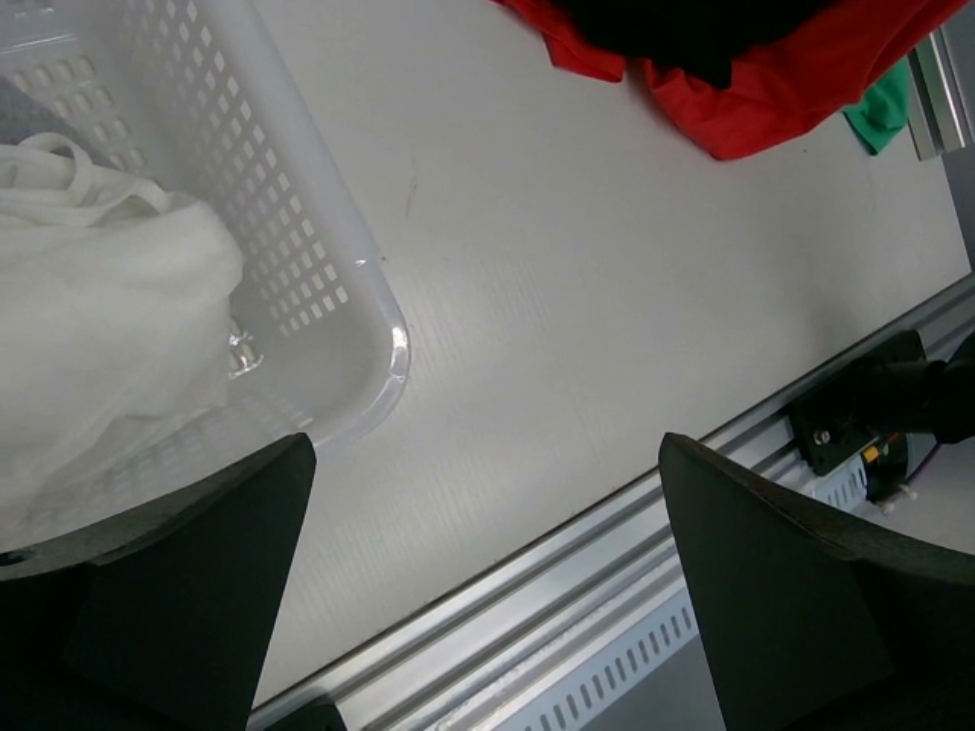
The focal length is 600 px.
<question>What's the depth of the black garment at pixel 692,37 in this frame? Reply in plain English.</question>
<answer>Estimated at 417mm.</answer>
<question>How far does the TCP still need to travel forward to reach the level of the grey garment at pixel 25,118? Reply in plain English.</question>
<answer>183mm from the fingertips.</answer>
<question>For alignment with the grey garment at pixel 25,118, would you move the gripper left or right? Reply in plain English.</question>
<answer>Pretty sure it's left.</answer>
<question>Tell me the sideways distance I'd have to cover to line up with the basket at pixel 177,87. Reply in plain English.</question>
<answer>About 138mm left.</answer>
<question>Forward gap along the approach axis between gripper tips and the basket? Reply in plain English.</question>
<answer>183mm more.</answer>
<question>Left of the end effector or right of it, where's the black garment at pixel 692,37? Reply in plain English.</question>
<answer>Hmm, right.</answer>
